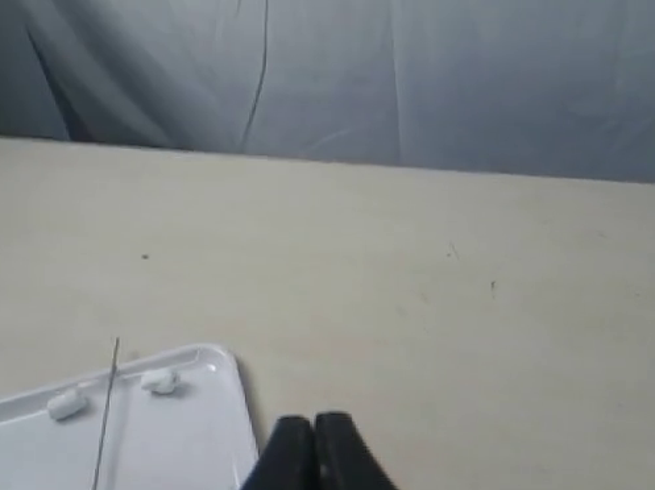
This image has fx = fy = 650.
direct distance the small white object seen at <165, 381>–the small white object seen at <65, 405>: 78mm
